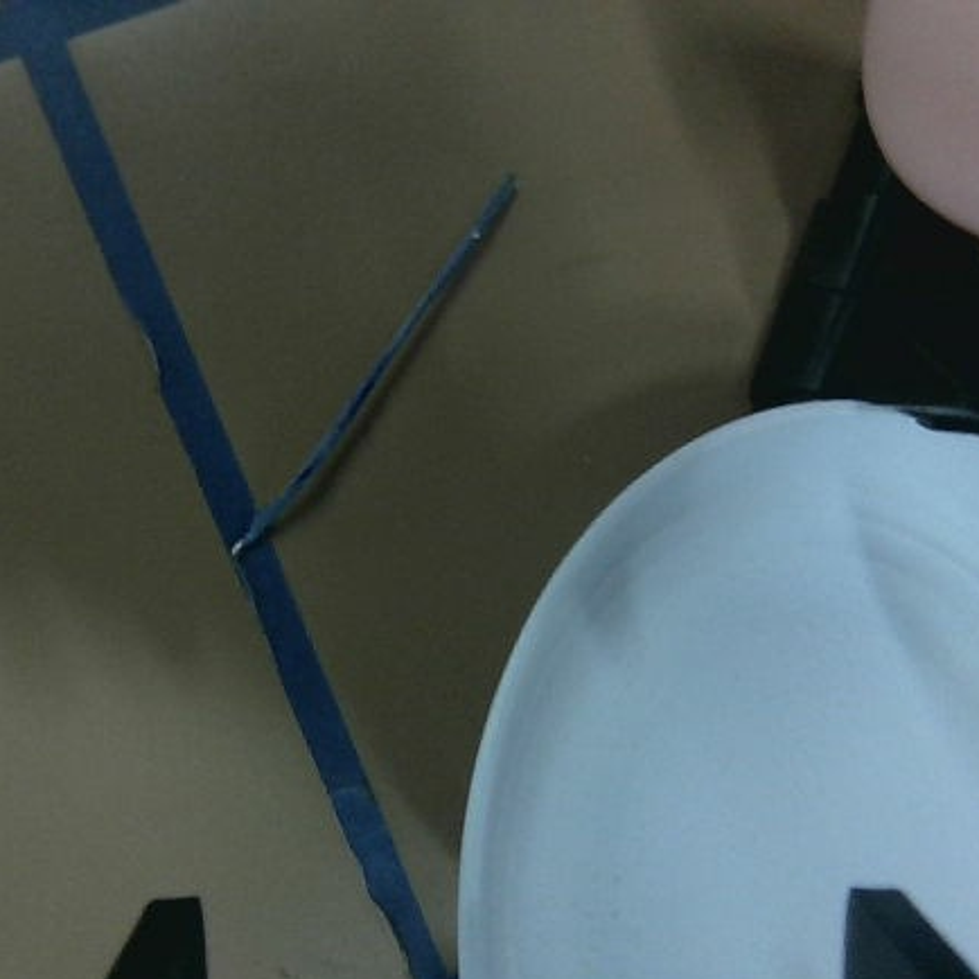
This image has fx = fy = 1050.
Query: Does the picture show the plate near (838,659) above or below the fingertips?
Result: above
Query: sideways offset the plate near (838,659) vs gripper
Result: right 7.7 cm
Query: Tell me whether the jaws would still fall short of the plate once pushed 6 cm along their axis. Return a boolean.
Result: true
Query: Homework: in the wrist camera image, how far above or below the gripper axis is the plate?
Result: up 2.3 cm
